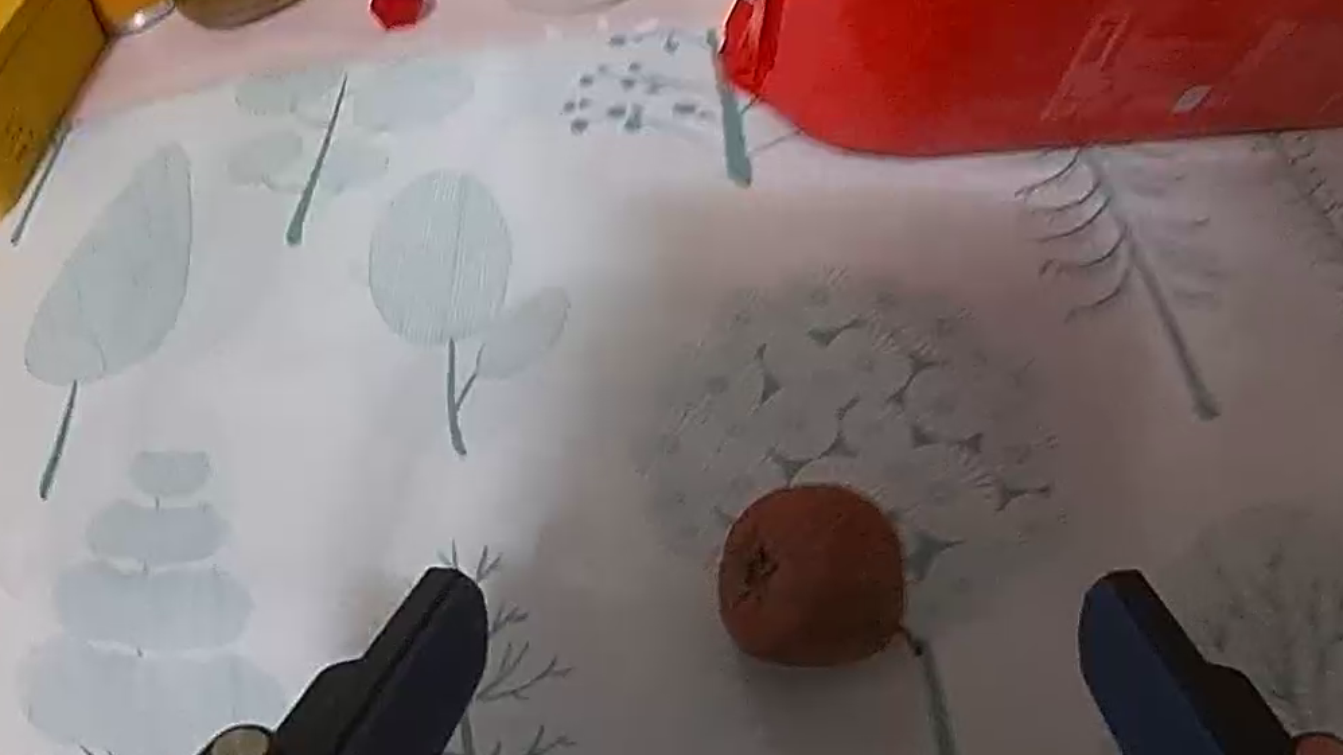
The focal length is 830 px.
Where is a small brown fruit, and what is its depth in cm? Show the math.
Pixel: (812, 567)
Opposite edges: (719, 576), (904, 576)
Span in the image = 904 − 719 = 185 px
Physical span ≈ 3.0 cm
Depth = focal length × physical span ÷ span in the image = 830 × 3.0 ÷ 185 = 13.5 cm
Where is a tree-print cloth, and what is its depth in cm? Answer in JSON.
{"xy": [123, 458], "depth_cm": 14.9}
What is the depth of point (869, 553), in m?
0.128
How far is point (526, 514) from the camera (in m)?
0.153
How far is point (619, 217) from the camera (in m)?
0.195
